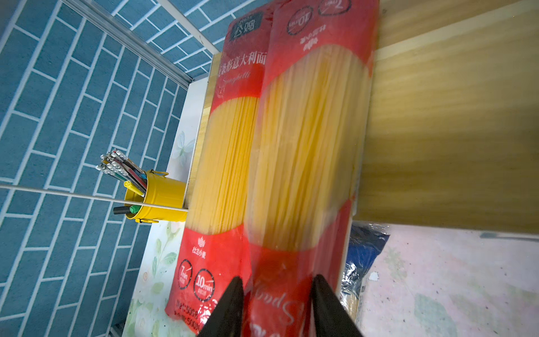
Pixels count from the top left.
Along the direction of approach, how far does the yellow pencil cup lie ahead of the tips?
approximately 277 mm

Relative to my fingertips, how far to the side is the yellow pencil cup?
left 225 mm

